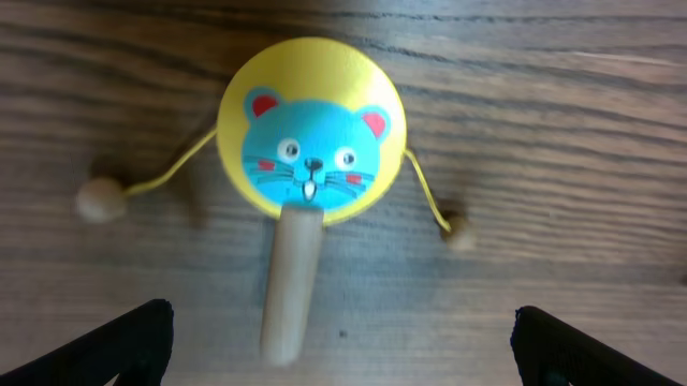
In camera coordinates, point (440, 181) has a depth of 11.2 cm.
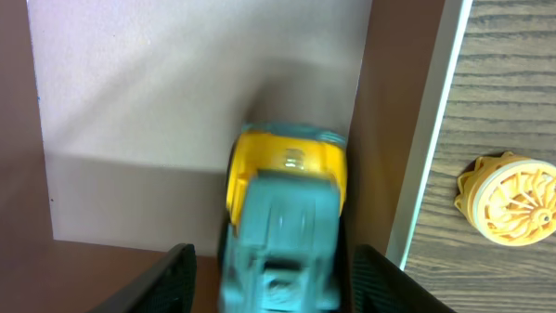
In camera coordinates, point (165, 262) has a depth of 7.8 cm.
